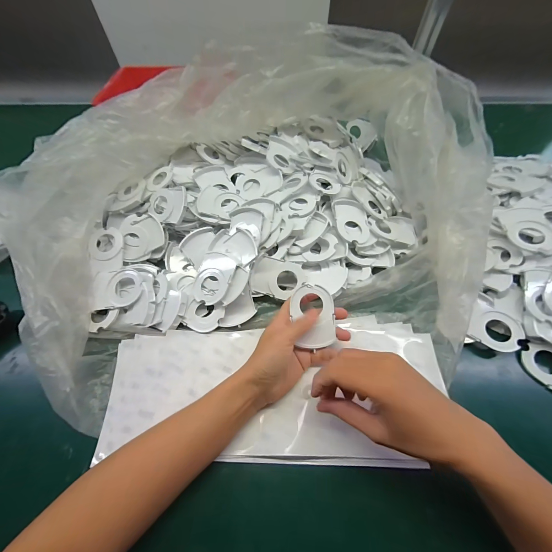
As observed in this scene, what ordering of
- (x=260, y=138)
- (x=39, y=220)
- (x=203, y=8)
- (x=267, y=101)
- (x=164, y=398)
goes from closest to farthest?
(x=164, y=398), (x=39, y=220), (x=267, y=101), (x=260, y=138), (x=203, y=8)

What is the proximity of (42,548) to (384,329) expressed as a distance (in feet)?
1.259

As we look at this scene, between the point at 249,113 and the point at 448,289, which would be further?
the point at 249,113

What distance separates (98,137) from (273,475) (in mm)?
516

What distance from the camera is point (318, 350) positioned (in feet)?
0.978

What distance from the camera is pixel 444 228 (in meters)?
0.327

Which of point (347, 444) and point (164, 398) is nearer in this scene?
point (347, 444)

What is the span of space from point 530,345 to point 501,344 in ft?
0.155

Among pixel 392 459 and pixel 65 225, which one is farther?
pixel 65 225

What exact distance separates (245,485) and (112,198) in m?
0.452

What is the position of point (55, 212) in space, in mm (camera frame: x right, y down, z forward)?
(-314, -90, 352)

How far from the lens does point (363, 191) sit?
42.8cm

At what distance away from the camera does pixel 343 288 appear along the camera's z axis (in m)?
0.343

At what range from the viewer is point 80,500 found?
0.688 ft

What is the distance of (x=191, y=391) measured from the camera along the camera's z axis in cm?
30.3

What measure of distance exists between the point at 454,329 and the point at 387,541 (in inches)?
9.05

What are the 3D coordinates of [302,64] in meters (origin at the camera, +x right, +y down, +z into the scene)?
(0.040, -0.313, 0.365)

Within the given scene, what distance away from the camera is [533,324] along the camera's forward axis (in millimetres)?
314

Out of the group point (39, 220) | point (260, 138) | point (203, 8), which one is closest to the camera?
point (39, 220)

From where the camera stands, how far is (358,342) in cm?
32.5

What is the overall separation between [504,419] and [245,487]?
0.301m

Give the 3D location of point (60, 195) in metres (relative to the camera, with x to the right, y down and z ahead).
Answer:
(-0.312, -0.116, 0.357)

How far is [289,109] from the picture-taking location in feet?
1.469
